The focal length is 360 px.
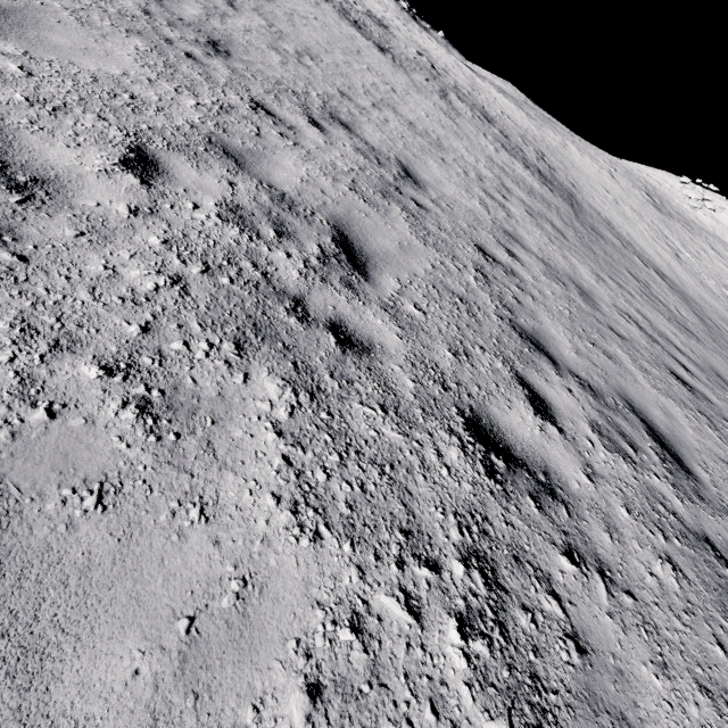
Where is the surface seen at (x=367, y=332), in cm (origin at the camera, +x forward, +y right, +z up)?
(297, 3, 26)

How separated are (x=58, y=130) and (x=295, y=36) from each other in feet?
33.3

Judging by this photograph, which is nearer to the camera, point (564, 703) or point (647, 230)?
point (564, 703)

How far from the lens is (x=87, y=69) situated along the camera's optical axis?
3762 millimetres

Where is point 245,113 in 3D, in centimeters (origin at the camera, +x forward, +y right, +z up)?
(503, -164, 347)

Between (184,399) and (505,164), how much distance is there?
1448 centimetres

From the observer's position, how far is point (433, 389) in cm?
287

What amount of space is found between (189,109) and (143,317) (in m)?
3.59

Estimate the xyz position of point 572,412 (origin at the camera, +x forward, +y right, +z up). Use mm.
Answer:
(3670, 2104, -487)

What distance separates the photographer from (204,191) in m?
3.25

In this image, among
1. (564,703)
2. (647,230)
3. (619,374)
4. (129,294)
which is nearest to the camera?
(564,703)

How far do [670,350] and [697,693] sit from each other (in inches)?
287

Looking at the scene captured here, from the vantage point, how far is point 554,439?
3176mm

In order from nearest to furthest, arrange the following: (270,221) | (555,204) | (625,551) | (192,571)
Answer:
(192,571), (625,551), (270,221), (555,204)

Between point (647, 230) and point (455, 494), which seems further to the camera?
point (647, 230)

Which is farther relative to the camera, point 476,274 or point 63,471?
point 476,274

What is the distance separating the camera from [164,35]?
562cm

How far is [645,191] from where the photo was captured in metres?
31.0

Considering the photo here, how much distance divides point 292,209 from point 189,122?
1.64 meters

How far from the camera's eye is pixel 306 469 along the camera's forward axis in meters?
1.89

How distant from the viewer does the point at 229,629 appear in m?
1.31

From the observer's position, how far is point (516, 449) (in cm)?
283

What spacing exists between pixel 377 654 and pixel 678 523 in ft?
10.5
